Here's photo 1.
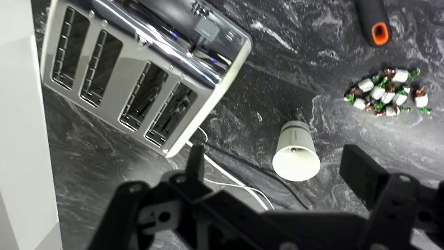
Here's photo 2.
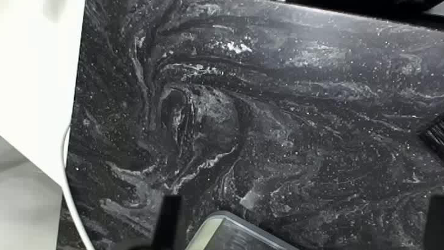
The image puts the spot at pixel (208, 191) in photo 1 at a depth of 4.1 inches.
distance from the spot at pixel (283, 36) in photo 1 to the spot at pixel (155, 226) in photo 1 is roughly 17.1 inches
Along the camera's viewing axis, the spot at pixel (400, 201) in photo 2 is 19.4 inches out.
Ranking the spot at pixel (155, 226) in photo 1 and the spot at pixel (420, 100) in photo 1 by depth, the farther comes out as the spot at pixel (420, 100) in photo 1.
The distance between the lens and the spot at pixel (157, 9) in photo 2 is 20.4 inches.
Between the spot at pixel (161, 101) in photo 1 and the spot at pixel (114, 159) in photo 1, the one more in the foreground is the spot at pixel (161, 101) in photo 1.
